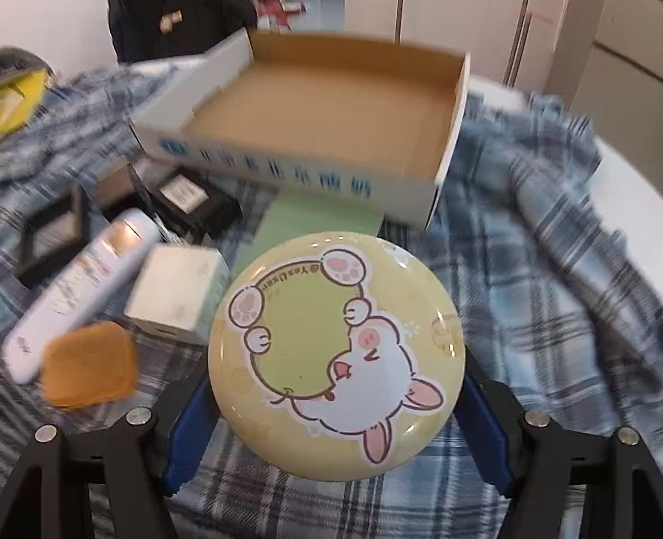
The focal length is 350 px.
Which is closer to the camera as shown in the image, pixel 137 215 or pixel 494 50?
pixel 137 215

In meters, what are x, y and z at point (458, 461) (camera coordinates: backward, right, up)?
(-0.143, 0.061, -0.093)

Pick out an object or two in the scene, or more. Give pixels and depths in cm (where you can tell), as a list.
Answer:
- white remote [79, 289]: 17.8 cm
- small white box [179, 293]: 17.2 cm
- green card [318, 224]
- black box [193, 205]: 21.2 cm
- round yellow tin [335, 347]: 8.5 cm
- tray [335, 125]: 27.0 cm

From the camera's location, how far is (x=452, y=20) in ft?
3.672

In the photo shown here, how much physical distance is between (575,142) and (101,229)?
1.301ft

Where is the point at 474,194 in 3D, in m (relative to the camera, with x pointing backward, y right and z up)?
(-0.234, 0.103, 0.053)

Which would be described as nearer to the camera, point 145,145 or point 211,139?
point 211,139

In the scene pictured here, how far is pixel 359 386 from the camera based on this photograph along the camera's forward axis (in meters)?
0.082

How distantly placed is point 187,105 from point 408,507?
34.8 centimetres

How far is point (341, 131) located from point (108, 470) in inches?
10.51

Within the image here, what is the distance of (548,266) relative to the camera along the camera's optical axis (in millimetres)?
194

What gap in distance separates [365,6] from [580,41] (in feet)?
3.034

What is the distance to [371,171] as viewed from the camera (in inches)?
7.25

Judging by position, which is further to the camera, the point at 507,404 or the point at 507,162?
the point at 507,162

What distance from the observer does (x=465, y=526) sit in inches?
4.87

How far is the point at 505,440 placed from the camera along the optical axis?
6.6 cm

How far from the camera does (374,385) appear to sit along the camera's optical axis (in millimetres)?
82

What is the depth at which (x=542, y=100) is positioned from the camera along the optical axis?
297mm
